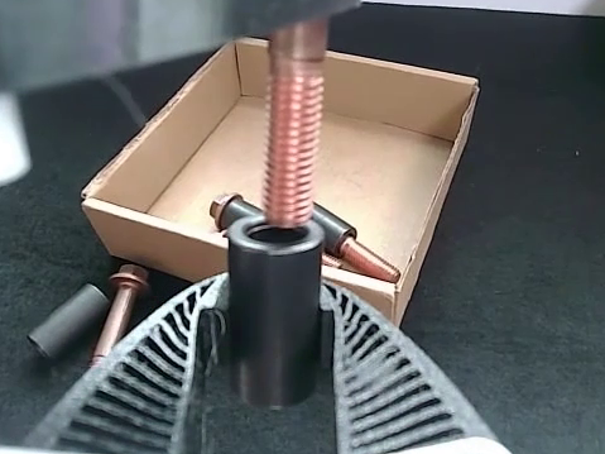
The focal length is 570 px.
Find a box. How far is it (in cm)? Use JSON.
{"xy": [363, 72], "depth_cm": 34.1}
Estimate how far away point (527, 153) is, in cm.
33.9
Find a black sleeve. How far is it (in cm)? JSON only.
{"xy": [274, 338], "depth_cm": 11.5}
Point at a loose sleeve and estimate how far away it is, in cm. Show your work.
Location: (67, 323)
Endpoints: (58, 308), (82, 336)
Apparent size = √((82 - 58)² + (336 - 308)²) = 37 px
Physical size ≈ 1.7 cm
Depth = focal length · physical size / apparent size = 570 · 1.7 / 37 = 26.2 cm
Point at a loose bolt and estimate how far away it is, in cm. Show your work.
Location: (118, 306)
Endpoints: (94, 353), (137, 265)
Apparent size = √((137 - 94)² + (353 - 265)²) = 98 px
Physical size ≈ 4.5 cm
Depth = focal length · physical size / apparent size = 570 · 4.5 / 98 = 26.2 cm
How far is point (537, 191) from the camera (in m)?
0.316
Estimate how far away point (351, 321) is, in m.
0.115
